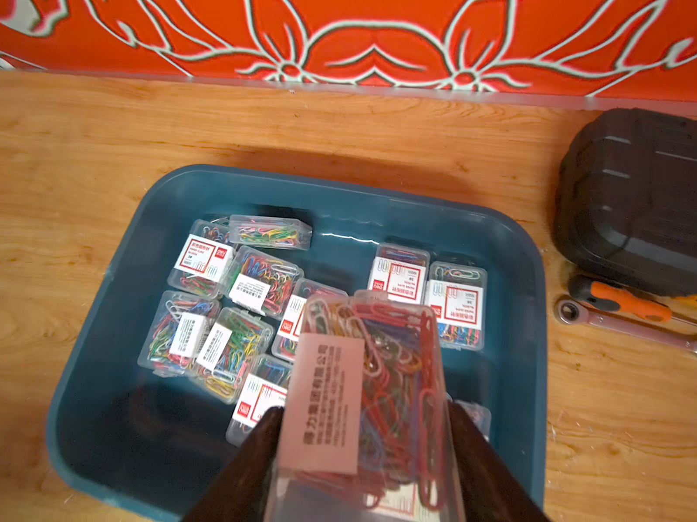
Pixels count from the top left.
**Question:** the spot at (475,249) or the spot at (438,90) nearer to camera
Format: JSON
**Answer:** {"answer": "spot at (475,249)"}

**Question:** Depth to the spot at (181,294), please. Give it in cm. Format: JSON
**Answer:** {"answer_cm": 30.3}

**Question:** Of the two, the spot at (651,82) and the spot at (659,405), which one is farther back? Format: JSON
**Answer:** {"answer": "spot at (651,82)"}

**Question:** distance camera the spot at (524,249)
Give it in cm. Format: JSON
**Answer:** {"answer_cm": 22.3}

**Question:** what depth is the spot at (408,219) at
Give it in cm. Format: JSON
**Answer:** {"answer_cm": 26.6}

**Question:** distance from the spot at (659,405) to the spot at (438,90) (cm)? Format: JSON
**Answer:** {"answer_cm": 38.9}

